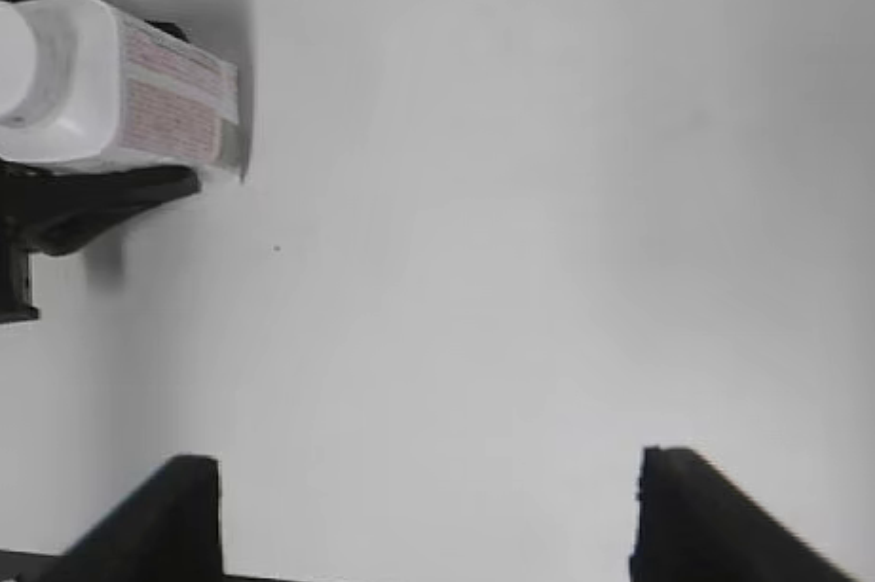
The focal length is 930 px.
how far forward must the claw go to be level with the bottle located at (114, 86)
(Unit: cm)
about 23.0 cm
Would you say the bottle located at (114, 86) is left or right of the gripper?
left
